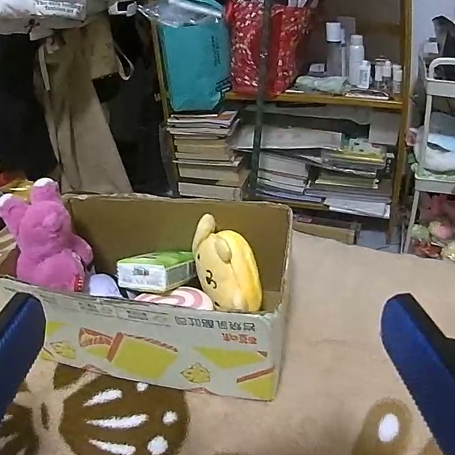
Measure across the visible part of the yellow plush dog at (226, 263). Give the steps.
Actual size ≈ 5.6 cm
Edge pixels: (197, 270), (254, 257)
Size in the image = √((254 - 197)² + (270 - 257)²) = 58 px
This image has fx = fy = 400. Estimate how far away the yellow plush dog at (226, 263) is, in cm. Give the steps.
Depth = focal length · actual size / size in the image = 400 · 5.6 / 58 = 38.6 cm
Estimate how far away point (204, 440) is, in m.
0.279
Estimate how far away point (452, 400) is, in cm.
6.4
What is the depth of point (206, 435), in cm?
28.3
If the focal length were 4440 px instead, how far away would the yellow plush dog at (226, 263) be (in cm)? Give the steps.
Depth = focal length · actual size / size in the image = 4440 · 5.6 / 58 = 428.7 cm
